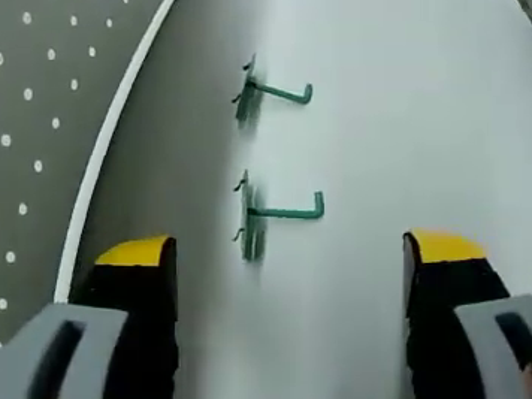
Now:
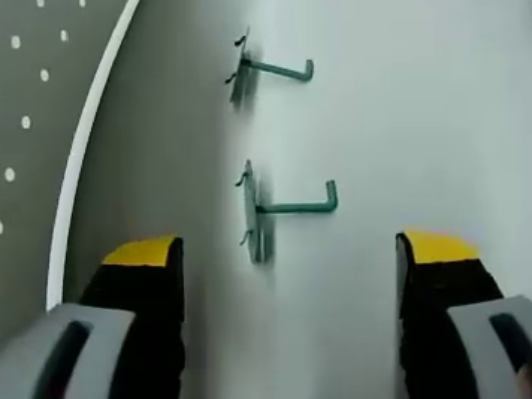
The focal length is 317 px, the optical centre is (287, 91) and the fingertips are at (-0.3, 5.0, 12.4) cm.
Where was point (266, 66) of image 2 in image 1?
[270, 89]
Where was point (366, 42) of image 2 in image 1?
[365, 68]
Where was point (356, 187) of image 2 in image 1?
[344, 198]
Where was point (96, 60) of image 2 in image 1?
[118, 76]
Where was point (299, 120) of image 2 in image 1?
[297, 137]
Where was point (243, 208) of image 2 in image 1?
[239, 211]
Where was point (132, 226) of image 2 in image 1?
[138, 228]
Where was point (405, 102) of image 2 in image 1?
[398, 123]
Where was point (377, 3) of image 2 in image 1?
[378, 32]
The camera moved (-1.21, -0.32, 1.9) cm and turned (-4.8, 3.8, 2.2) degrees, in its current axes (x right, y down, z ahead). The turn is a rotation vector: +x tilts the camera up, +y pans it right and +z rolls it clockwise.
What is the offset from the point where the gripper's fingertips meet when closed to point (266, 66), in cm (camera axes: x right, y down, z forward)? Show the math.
Match in image 1: (270, 89)
Lens distortion: small
Corrected for the turn = (270, 89) rotated by (4.8, -3.8, -2.2) degrees = (248, 63)
Shift in x = 248 - 266 = -18 px
Pixels from centre = 248 - 287 = -39 px
Depth = (focal length × move right - pixels from centre × move ahead) / shift = (317 × (-1.21) - (-39) × 1.9) / (-18) = (-383.57 - (-74.1)) / (-18) = -309.47 / (-18) = 17.2 cm
Right of the camera = (x - centre x) × depth / focal length = (266 - 287) × 17.2 / 317 = -1.1 cm
Down from the camera = (y - centre y) × depth / focal length = (66 - 91) × 17.2 / 317 = -1.4 cm
Offset = (right, down, depth) - fingertips = (-1.1, -1.4, 17.2) - (-0.3, 5.0, 12.4) = (-0.8, -6.4, 4.8) cm
Would the fingertips close on that exact spot? no
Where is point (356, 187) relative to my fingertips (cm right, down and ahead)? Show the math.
Match in image 1: (344, 198)
Lens distortion: small
Corrected for the turn = (344, 198) rotated by (4.8, -3.8, -2.2) degrees = (325, 166)
Shift in x = 325 - 356 = -31 px
Pixels from centre = 325 - 287 = 38 px
Depth = (focal length × move right - pixels from centre × move ahead) / shift = (317 × (-1.21) - 38 × 1.9) / (-31) = (-383.57 - 72.2) / (-31) = -455.77 / (-31) = 14.7 cm
Right of the camera ≈ 3.4 cm
Down from the camera ≈ 4.7 cm
Offset = (right, down, depth) - fingertips = (3.4, 4.7, 14.7) - (-0.3, 5.0, 12.4) = (3.7, -0.3, 2.3) cm
Would the fingertips close on that exact spot? no
